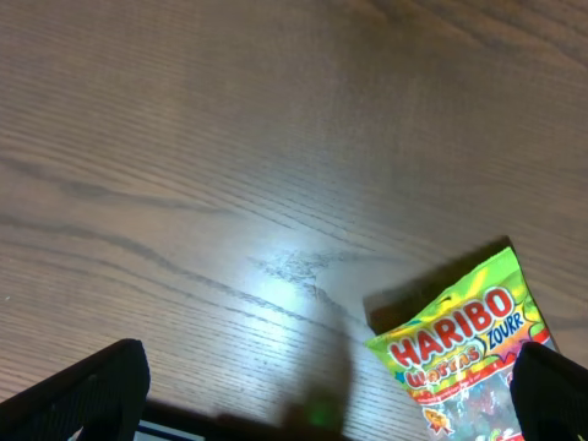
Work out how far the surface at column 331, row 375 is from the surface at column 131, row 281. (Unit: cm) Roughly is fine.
20 cm or so.

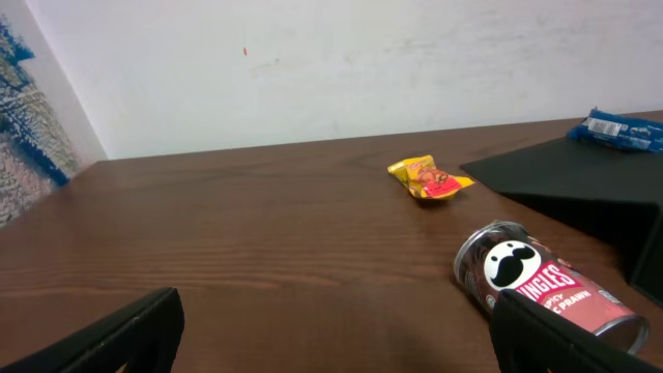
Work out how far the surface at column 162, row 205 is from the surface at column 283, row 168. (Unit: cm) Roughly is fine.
19 cm or so.

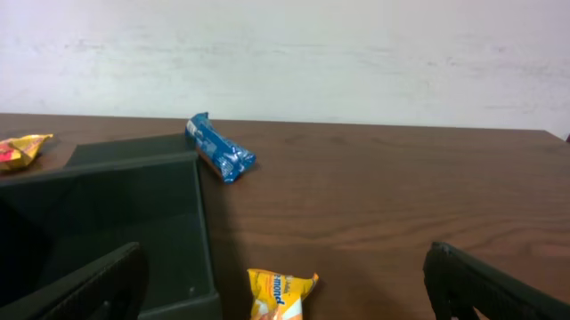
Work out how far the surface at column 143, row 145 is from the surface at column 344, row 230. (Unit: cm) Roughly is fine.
38 cm or so.

